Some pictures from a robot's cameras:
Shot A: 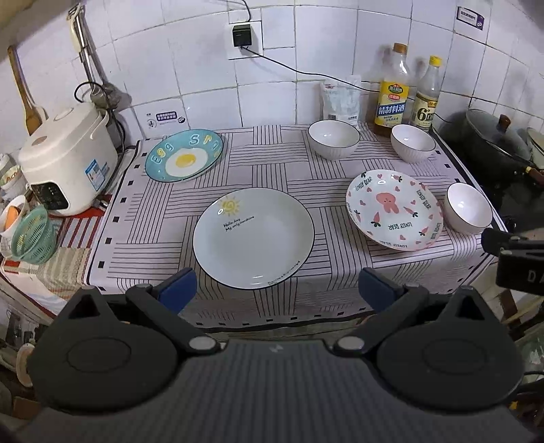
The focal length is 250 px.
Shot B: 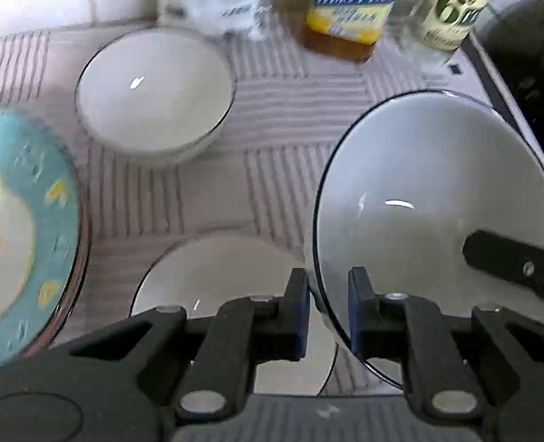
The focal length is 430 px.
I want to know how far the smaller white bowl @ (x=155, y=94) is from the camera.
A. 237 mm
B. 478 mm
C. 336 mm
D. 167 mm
C
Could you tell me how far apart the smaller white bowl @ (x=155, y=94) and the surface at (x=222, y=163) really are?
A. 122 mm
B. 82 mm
B
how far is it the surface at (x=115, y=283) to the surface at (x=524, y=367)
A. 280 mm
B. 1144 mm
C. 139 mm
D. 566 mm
A
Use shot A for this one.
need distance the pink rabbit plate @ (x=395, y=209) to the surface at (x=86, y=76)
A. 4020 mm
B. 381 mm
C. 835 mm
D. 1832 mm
C
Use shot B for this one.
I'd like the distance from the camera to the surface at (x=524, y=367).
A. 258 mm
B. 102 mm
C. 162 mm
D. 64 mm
D
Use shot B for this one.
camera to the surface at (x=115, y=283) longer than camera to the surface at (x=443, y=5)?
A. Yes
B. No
B
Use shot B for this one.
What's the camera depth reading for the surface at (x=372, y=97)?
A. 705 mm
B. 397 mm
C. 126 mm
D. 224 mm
B
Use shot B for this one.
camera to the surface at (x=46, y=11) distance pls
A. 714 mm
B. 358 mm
B
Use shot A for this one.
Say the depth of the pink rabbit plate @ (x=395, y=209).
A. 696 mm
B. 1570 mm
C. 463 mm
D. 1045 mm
C
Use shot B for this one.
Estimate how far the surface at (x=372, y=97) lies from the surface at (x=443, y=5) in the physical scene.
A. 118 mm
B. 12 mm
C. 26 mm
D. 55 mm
A
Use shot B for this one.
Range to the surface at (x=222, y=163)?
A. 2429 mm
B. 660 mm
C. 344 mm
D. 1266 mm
C
